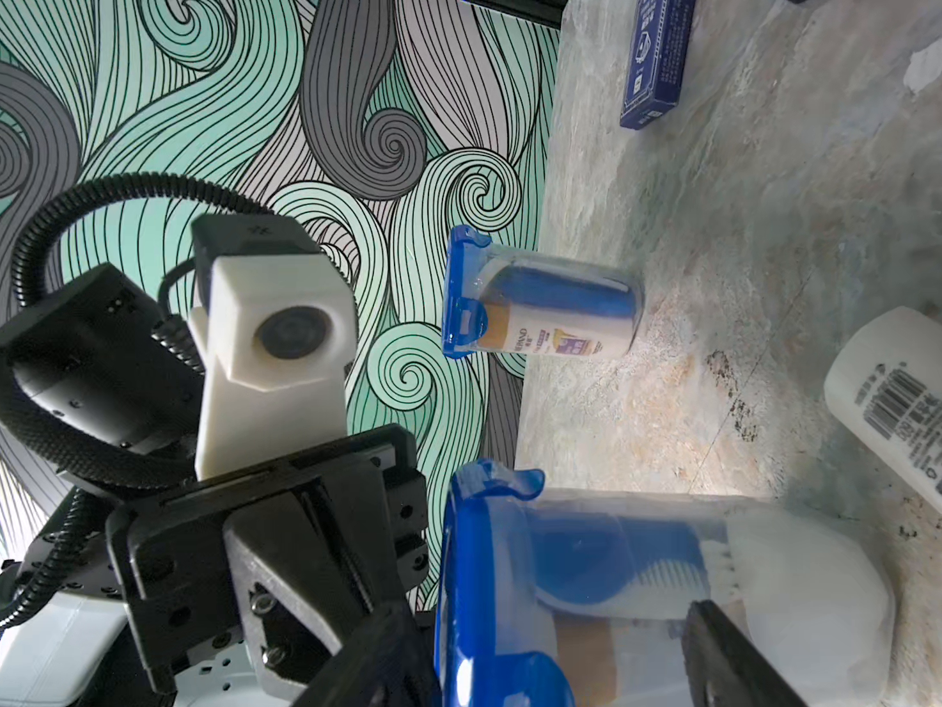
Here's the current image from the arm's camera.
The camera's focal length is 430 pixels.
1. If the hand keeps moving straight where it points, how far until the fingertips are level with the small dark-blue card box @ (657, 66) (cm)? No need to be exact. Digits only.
30
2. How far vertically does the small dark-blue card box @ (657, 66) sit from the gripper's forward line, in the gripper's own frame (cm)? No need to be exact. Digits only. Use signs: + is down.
-14
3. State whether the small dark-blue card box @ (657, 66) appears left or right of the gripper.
right
